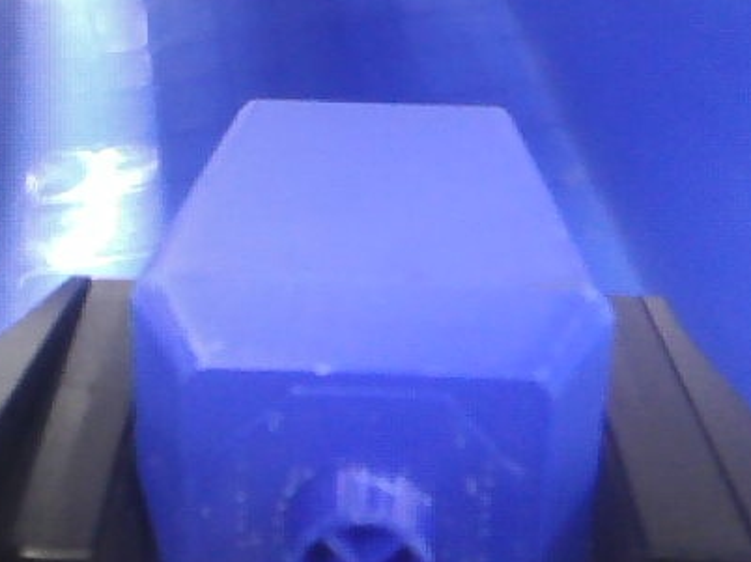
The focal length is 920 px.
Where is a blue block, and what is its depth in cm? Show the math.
Pixel: (374, 322)
Edge pixels: (139, 370), (606, 370)
Apparent size = 606 − 139 = 467 px
Real size ≈ 4.2 cm
Distance from the camera = focal length × real size ÷ apparent size = 920 × 4.2 ÷ 467 = 8.3 cm
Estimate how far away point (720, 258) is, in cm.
30.3
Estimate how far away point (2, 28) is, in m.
0.47
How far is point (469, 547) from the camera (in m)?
0.08
